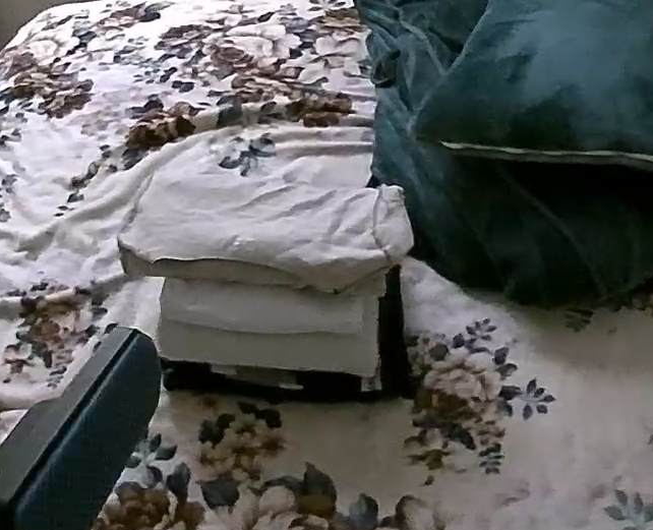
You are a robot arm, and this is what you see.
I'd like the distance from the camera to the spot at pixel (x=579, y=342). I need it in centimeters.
76.5 cm

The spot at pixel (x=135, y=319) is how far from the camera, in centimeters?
82.5 cm

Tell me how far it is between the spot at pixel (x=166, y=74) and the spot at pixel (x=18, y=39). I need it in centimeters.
59.9 cm

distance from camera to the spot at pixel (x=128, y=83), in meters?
1.226 m

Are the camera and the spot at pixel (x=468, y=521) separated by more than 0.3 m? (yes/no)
yes

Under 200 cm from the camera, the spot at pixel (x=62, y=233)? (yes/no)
yes

